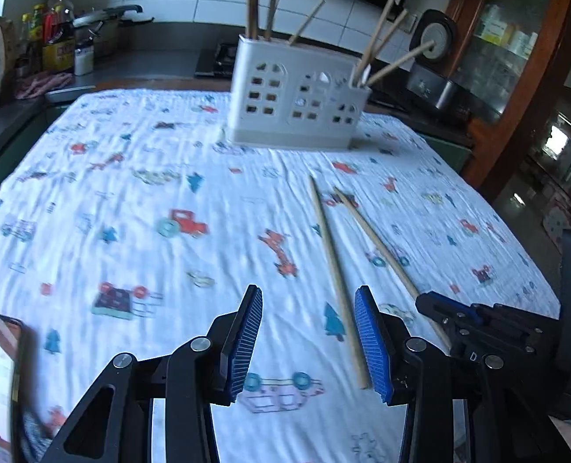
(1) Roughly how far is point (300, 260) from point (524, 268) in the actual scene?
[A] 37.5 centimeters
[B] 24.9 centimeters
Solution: [A]
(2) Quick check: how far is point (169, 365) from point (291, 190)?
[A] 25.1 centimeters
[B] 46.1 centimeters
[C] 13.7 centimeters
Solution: [A]
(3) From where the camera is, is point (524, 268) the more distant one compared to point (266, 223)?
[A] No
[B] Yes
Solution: [B]
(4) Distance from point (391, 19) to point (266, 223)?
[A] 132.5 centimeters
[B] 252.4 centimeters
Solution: [A]
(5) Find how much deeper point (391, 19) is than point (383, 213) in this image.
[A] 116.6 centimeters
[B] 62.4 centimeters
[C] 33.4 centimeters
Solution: [B]
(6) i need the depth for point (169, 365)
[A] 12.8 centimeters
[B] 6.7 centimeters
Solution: [B]
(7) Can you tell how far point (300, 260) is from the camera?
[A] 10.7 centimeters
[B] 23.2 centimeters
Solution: [B]
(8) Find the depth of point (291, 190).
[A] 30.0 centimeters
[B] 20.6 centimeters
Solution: [A]
